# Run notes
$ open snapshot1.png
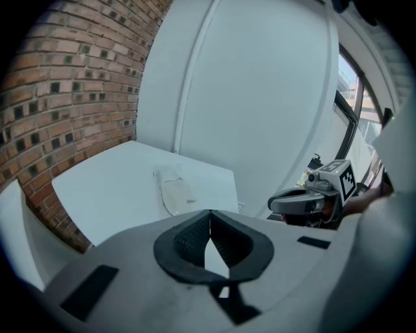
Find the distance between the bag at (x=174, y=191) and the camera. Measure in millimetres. 370
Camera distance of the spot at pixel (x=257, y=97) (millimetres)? 493
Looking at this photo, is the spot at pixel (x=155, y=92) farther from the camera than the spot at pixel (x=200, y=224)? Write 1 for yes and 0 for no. 1
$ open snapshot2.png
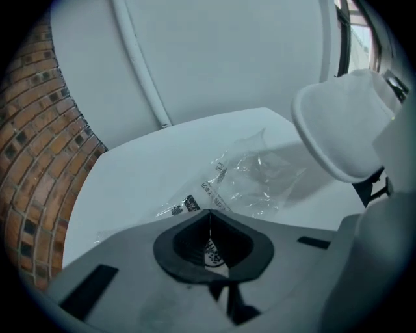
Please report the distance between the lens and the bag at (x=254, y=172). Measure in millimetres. 164
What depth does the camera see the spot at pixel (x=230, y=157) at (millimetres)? 195
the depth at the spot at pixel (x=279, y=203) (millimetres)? 124
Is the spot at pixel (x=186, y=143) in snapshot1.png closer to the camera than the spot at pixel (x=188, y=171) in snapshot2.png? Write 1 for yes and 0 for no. 0
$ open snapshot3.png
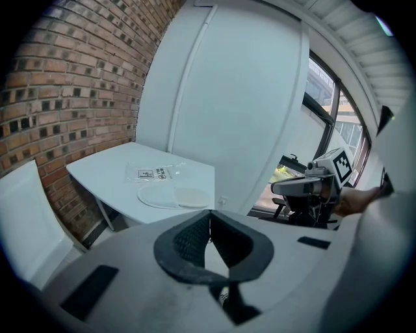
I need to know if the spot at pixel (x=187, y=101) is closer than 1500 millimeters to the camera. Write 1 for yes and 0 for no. 1
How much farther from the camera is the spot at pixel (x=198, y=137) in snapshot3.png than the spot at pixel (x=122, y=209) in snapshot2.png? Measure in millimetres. 665
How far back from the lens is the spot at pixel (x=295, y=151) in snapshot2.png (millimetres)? 179
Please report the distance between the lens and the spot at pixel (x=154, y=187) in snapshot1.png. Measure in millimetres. 352
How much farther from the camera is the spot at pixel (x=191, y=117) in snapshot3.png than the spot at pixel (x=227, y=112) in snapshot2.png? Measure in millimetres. 360
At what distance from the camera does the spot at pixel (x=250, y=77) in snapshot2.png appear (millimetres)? 302
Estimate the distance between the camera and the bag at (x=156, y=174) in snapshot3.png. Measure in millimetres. 498
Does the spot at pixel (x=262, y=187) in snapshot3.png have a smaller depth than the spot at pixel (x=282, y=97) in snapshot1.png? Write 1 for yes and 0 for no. 0
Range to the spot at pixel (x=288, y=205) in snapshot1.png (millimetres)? 131
